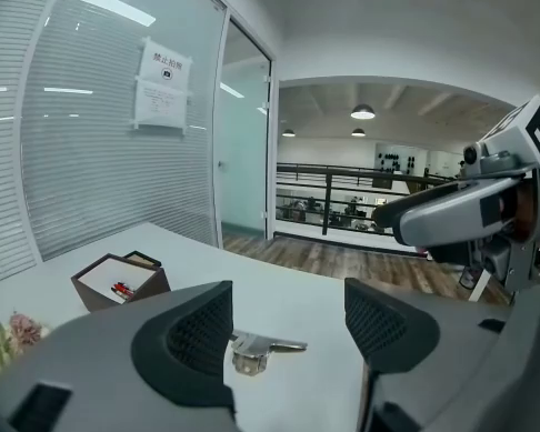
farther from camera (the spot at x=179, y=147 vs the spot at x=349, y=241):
spot at x=349, y=241
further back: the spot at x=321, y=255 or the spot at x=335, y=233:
spot at x=335, y=233
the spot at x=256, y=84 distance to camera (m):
1.55
